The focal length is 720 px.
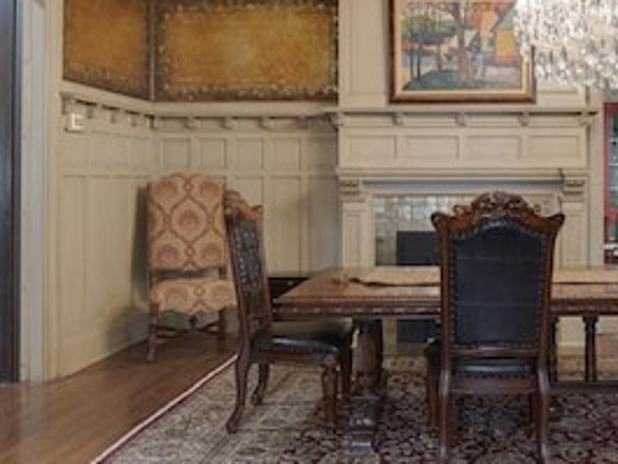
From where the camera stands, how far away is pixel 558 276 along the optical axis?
3.49 metres

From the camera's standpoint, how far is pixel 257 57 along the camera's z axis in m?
5.97

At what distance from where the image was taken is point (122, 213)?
5620mm

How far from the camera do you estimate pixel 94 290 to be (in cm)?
526

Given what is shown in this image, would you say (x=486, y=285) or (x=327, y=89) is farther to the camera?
(x=327, y=89)

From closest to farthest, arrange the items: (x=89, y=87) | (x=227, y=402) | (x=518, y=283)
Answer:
(x=518, y=283) < (x=227, y=402) < (x=89, y=87)

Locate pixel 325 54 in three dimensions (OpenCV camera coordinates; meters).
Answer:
(0.15, -1.44, 5.84)

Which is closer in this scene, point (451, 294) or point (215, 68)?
point (451, 294)

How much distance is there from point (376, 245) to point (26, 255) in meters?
2.32

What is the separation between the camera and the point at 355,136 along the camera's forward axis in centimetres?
556

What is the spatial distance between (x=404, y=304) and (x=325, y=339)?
0.59 meters

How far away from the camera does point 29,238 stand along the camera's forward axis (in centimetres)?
473

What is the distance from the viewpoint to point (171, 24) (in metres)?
6.05

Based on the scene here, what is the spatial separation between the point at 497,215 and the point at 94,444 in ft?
6.97

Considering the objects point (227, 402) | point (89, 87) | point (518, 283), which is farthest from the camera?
point (89, 87)

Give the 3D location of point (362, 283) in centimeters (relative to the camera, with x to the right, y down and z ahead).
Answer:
(27, 23, 341)

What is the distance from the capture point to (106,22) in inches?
210

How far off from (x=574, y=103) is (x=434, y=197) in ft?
4.20

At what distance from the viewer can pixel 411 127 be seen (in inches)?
215

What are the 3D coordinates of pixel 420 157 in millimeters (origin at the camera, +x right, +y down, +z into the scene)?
(868, -573, 5441)

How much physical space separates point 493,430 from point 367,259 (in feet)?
7.63

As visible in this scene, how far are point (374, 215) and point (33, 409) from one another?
2548mm

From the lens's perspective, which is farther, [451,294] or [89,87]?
[89,87]
